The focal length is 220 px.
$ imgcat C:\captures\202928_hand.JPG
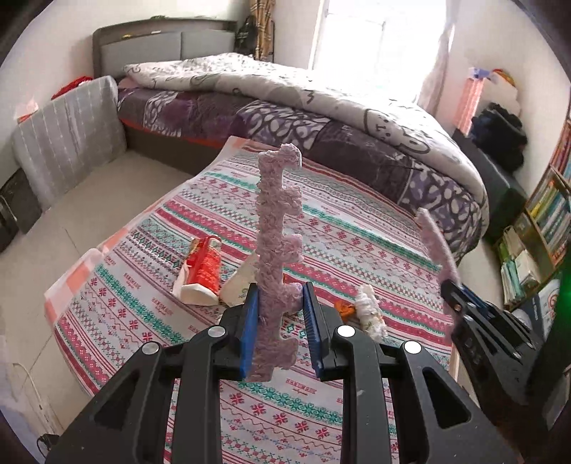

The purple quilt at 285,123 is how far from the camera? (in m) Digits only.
0.567
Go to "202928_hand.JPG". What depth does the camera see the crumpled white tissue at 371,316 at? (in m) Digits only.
0.269
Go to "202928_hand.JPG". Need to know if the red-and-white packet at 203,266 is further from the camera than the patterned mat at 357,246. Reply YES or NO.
NO
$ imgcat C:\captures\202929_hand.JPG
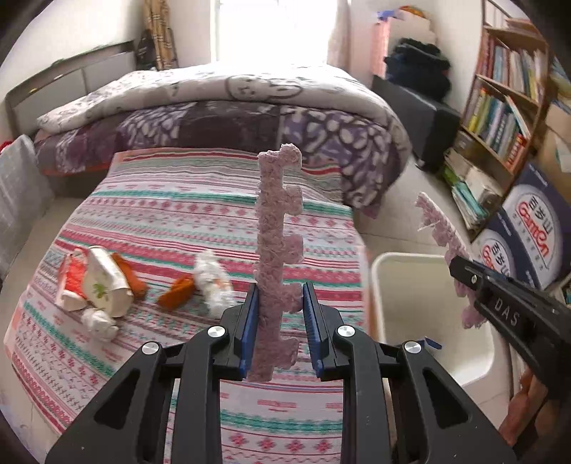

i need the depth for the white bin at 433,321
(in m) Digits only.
0.363
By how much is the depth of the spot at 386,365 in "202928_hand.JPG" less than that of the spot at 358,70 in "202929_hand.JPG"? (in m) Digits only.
1.667
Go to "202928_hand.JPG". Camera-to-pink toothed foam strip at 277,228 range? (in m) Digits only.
0.123
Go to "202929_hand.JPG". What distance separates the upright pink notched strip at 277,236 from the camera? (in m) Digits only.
0.122
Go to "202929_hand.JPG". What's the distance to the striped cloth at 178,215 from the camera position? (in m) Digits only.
0.342
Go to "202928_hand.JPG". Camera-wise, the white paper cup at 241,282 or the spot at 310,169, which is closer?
white paper cup at 241,282
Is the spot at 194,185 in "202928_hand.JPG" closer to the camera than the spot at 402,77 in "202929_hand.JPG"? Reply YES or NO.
YES
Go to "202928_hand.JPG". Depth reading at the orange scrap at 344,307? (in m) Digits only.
0.289
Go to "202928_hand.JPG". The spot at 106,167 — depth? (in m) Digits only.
0.914
